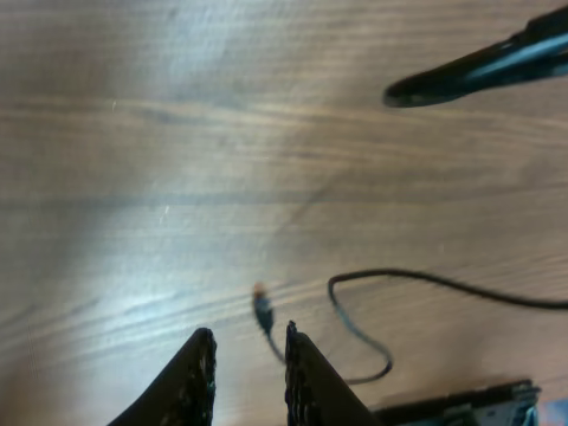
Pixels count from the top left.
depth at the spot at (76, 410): 13.6 inches
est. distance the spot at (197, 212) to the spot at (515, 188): 13.0 inches
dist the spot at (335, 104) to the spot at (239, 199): 4.3 inches
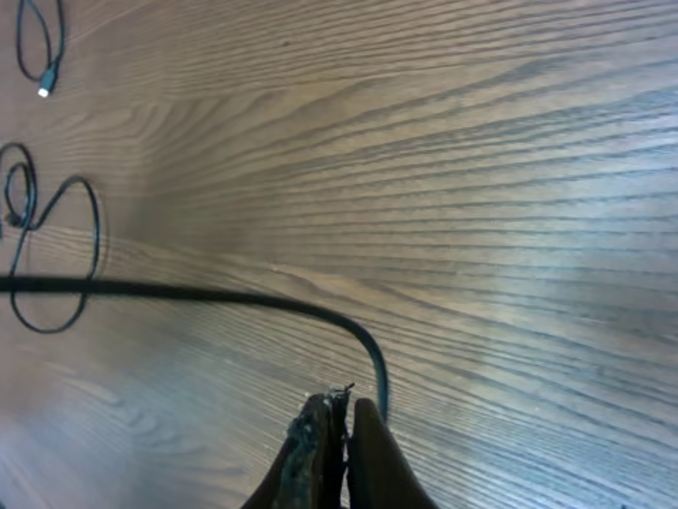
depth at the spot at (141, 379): 17.1 inches
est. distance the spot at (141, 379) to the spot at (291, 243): 9.2 inches
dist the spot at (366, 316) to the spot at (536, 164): 5.0 inches
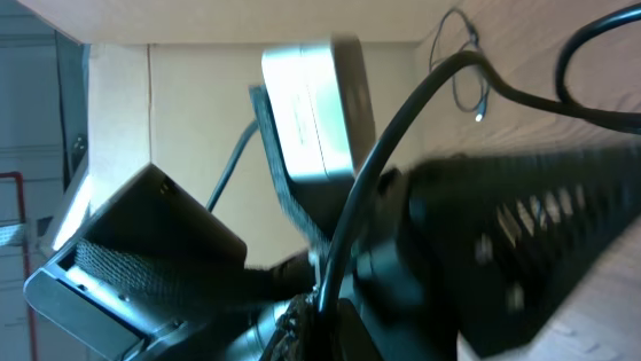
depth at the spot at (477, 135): 26.3 inches
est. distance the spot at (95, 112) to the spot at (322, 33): 22.2 inches
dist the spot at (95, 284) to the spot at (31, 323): 120.4 inches
